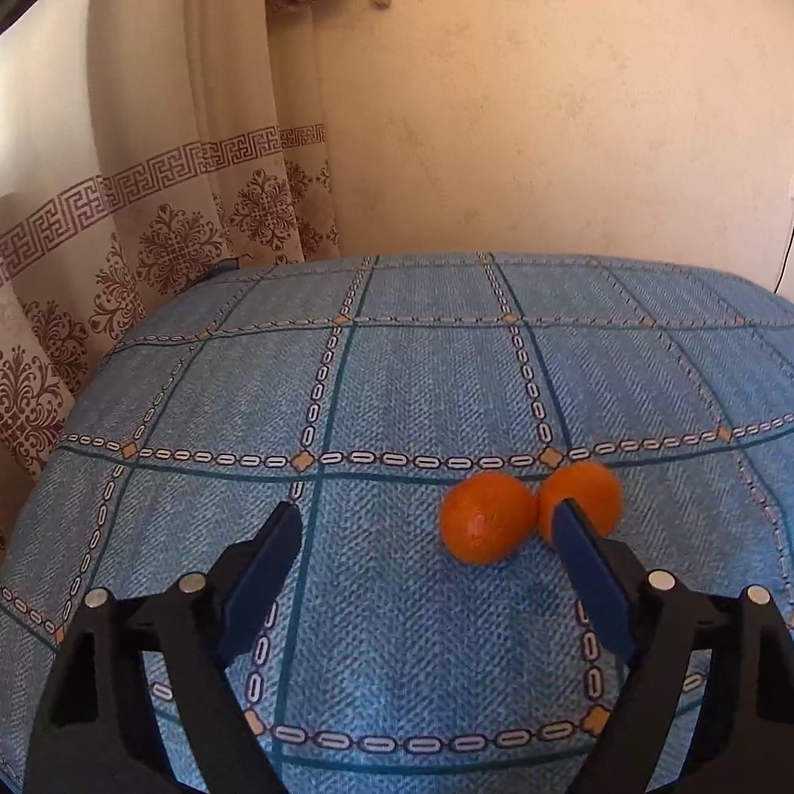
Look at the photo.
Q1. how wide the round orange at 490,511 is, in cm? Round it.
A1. 4 centimeters

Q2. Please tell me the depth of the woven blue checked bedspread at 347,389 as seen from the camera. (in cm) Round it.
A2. 22 centimeters

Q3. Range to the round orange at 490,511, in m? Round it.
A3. 0.13 meters

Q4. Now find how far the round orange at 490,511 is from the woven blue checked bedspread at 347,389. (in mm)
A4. 120 millimeters

